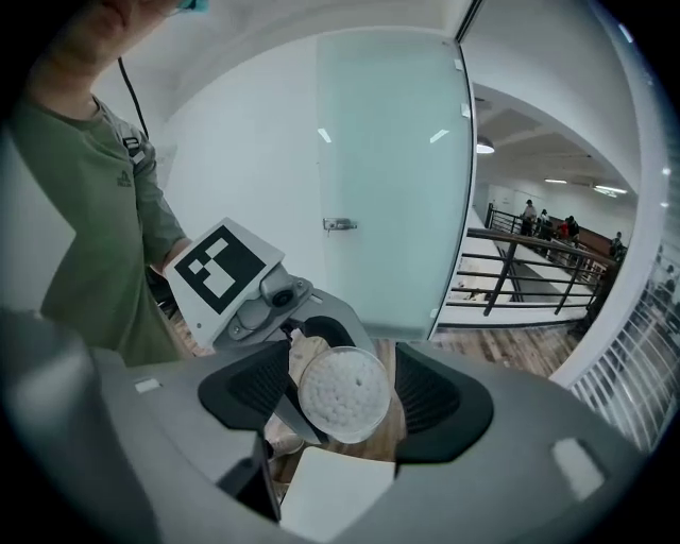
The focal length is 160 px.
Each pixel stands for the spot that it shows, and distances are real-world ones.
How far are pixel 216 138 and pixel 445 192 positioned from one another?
173.8 cm

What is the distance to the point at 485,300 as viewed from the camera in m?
1.417

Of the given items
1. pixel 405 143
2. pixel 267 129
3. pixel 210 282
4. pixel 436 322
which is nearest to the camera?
pixel 210 282

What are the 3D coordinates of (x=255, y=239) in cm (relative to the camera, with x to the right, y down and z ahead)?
(-7.9, -2.5, 13.5)

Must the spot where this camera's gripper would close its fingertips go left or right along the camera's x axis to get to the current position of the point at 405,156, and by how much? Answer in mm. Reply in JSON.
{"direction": "right", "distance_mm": 361}

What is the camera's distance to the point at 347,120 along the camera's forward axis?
72.5cm

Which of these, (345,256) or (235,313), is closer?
(235,313)

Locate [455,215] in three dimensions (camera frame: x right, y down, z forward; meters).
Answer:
(0.693, -0.316, 0.837)

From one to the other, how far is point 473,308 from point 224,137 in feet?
9.198

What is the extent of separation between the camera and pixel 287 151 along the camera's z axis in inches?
34.16

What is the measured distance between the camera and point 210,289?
0.113 m

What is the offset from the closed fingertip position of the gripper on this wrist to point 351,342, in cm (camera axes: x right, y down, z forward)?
(1.6, 1.9, 3.6)

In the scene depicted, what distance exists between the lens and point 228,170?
0.989 meters

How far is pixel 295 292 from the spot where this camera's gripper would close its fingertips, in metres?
0.056

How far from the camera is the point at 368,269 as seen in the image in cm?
109.8

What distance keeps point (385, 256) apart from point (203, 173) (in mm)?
1680

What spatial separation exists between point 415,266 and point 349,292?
52.5cm

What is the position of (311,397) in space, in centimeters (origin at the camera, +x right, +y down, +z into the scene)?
(-2.4, 10.5, 10.6)

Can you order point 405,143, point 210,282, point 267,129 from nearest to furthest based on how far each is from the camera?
1. point 210,282
2. point 405,143
3. point 267,129

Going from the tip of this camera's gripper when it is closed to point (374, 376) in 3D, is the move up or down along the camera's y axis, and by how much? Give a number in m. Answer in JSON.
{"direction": "down", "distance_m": 0.036}

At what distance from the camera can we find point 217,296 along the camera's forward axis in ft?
0.373

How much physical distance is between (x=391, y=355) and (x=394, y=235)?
0.959m

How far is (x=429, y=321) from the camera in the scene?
120.2 centimetres

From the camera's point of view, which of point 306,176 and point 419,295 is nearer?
point 306,176

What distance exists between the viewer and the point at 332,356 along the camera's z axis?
0.122 meters

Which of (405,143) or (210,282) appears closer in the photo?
(210,282)

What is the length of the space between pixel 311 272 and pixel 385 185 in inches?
30.85
